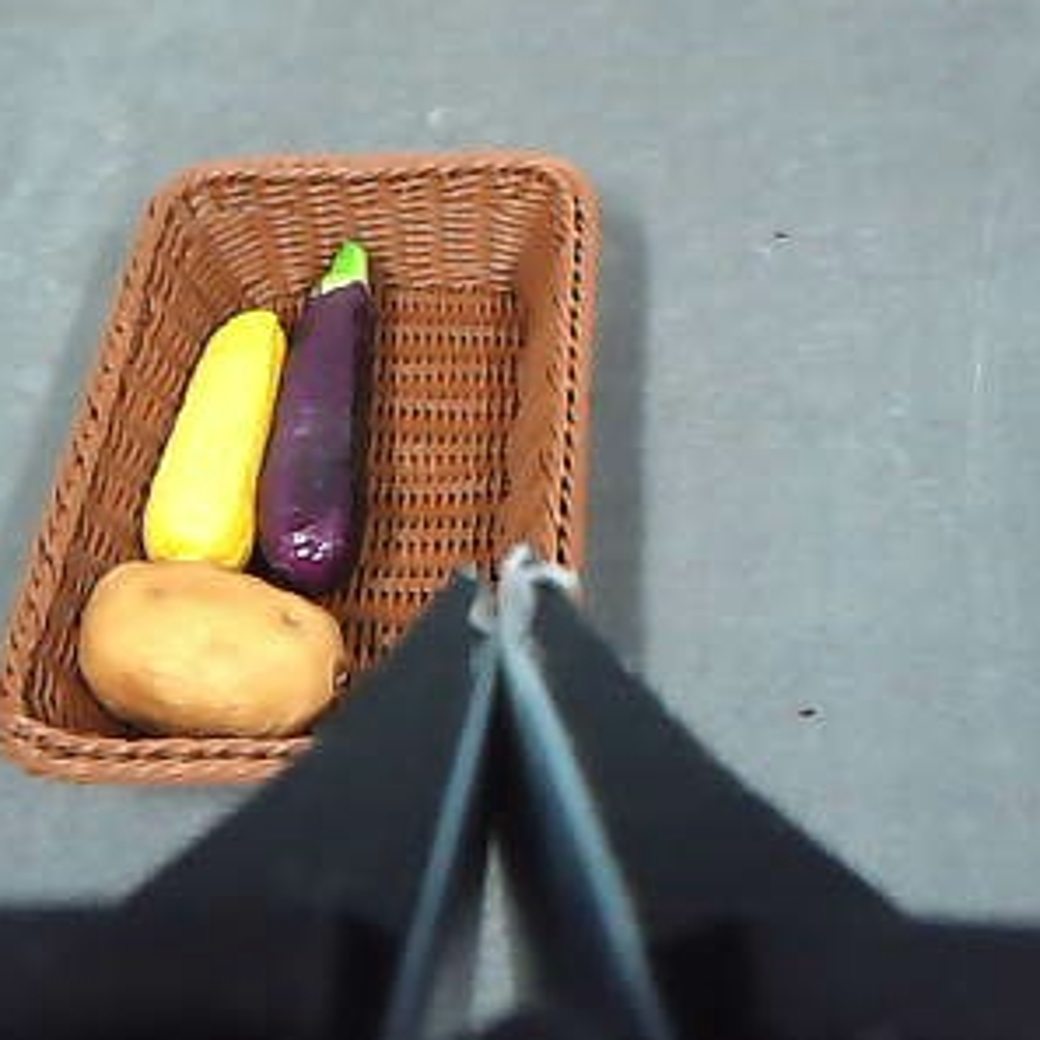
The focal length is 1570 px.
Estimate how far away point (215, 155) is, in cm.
77.7
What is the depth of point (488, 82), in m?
0.803
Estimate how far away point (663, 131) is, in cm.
76.9
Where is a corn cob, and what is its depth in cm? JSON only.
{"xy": [215, 439], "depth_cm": 58.7}
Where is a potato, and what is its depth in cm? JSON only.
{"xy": [208, 653], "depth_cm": 51.3}
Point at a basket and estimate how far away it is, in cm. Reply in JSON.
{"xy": [449, 397], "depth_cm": 65.5}
